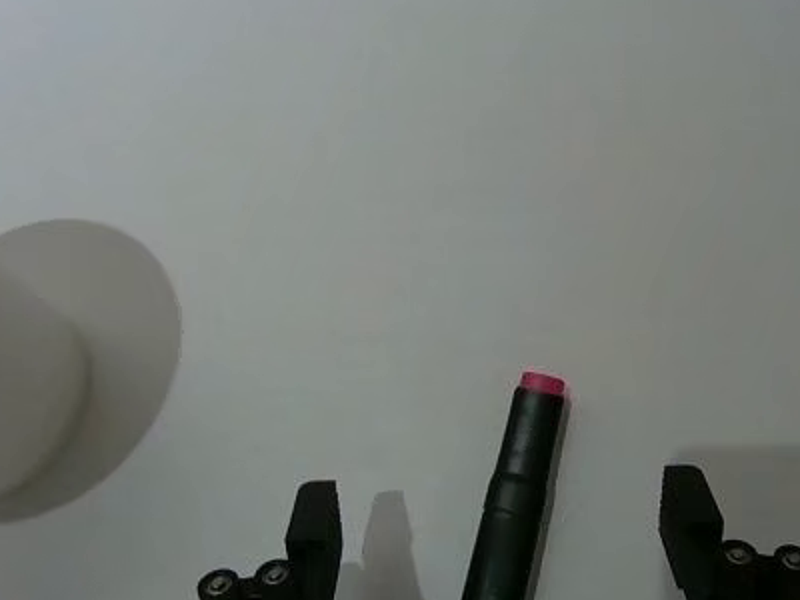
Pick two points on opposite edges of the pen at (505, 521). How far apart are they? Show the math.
Physical size ≈ 1.8 cm
Edge pixels: (483, 516), (547, 532)
Size in the image = √((547 − 483)² + (532 − 516)²) = 66 px
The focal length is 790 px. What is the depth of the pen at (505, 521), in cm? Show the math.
Distance = focal length × physical size ÷ size in the image = 790 × 1.8 ÷ 66 = 21.5 cm
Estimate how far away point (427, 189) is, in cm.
26.0
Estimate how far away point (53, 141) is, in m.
0.279
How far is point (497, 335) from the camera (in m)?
0.238
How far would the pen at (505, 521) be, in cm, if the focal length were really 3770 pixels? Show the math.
Distance = focal length × physical size ÷ size in the image = 3770 × 1.8 ÷ 66 = 102.8 cm
